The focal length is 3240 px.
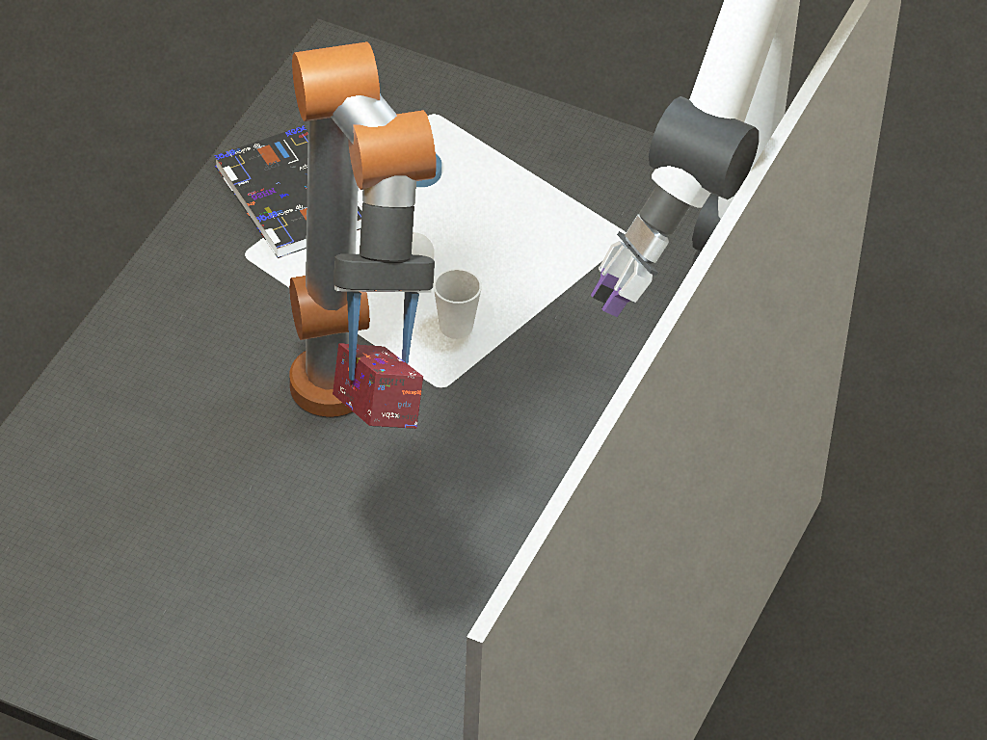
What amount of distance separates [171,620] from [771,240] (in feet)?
3.221

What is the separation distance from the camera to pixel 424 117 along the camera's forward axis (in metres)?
4.220

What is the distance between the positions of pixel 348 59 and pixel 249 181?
2.762ft

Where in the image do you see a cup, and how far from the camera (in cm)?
(457, 302), 476.1 cm

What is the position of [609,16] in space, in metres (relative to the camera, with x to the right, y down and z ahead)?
(0.231, -0.702, 6.433)

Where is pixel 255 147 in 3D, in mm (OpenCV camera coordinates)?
(-372, -348, 5065)

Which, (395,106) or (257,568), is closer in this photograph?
(257,568)

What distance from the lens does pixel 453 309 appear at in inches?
187.90

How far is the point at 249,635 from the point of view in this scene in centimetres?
444.2

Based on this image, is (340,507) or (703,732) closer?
(340,507)

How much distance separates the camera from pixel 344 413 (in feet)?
15.472

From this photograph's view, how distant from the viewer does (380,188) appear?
13.838ft

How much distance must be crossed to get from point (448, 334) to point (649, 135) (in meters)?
0.550

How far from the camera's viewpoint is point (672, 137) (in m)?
4.305

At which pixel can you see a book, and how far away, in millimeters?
[273, 187], 5006 millimeters

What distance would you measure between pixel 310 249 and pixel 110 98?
1.839 meters

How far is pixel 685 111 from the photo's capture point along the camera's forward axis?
14.160 feet

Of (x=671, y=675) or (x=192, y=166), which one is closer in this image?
(x=671, y=675)

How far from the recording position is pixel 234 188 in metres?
5.017
